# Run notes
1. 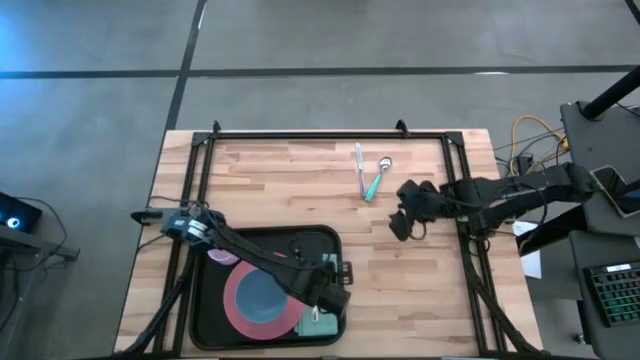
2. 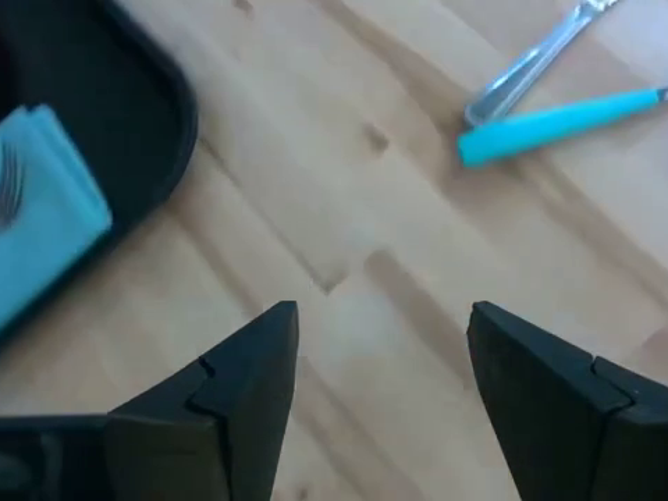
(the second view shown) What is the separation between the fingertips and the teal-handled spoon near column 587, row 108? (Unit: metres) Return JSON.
{"estimate_m": 0.21}
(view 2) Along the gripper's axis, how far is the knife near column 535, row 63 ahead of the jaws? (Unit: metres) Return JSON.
{"estimate_m": 0.20}
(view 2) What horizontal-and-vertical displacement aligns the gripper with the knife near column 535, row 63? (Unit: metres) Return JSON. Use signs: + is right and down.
{"right_m": 0.10, "down_m": -0.07}
